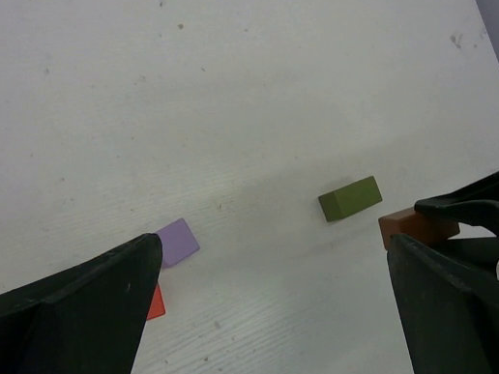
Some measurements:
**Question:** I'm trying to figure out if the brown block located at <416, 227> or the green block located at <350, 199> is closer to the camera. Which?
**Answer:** the brown block

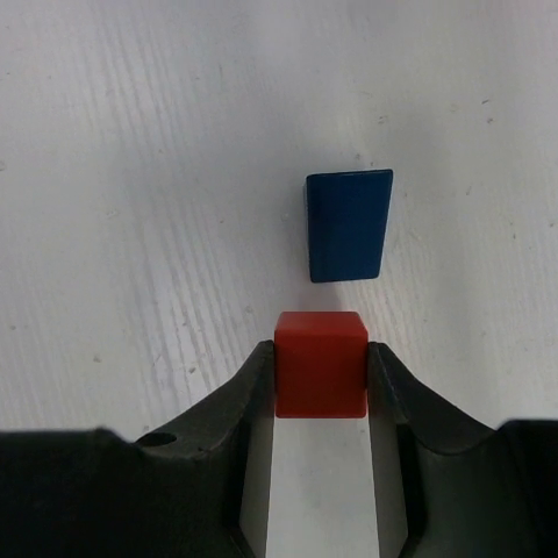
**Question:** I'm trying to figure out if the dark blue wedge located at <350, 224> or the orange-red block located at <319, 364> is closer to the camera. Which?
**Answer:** the orange-red block

